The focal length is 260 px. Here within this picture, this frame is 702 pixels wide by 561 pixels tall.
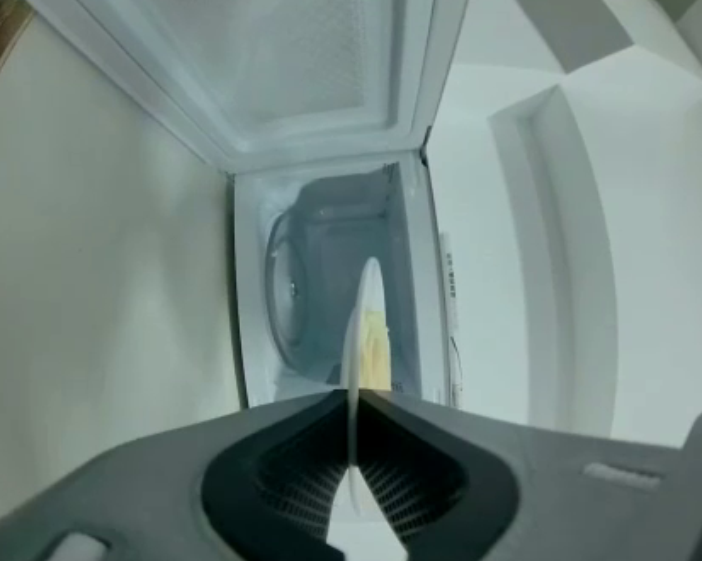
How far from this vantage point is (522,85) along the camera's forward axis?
0.475 metres

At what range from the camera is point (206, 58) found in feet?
0.432

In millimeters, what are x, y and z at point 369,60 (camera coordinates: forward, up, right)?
(153, 163, 13)

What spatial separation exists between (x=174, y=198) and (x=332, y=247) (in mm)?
362

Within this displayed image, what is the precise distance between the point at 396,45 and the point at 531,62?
0.616 meters

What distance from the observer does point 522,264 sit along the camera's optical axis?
593 mm

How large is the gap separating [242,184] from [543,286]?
0.720m

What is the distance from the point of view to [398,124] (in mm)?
222

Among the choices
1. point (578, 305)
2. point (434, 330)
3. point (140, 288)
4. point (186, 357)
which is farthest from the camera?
point (578, 305)

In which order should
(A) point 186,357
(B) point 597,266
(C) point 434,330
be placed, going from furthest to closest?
(B) point 597,266, (C) point 434,330, (A) point 186,357

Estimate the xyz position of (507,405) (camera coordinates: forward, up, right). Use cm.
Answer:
(58.0, -33.4, 40.8)

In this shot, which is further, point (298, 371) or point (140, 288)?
point (298, 371)

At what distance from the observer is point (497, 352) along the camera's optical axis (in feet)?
1.935

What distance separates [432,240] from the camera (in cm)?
27.4

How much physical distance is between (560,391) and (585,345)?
0.490ft

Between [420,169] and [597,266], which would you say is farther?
[597,266]

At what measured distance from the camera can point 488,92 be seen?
0.512 m

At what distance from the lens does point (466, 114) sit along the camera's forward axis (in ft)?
1.973

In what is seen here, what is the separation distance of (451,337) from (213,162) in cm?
33.2

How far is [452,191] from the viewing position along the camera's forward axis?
615mm

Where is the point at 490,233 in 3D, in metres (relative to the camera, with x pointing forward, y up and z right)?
(0.603, 0.118, 0.358)

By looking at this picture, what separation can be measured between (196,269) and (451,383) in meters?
0.300

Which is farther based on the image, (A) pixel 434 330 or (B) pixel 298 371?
(B) pixel 298 371
